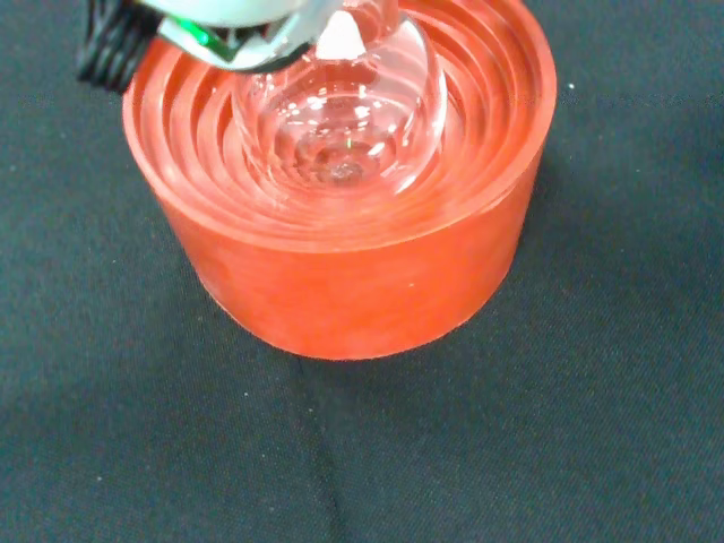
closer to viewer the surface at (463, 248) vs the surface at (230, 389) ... surface at (463, 248)
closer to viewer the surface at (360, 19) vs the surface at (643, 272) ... surface at (360, 19)
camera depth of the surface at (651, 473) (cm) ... 15.5
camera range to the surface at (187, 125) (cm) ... 15.7
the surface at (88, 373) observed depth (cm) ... 17.3
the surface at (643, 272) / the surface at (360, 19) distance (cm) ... 9.8
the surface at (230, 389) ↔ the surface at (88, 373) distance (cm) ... 3.6
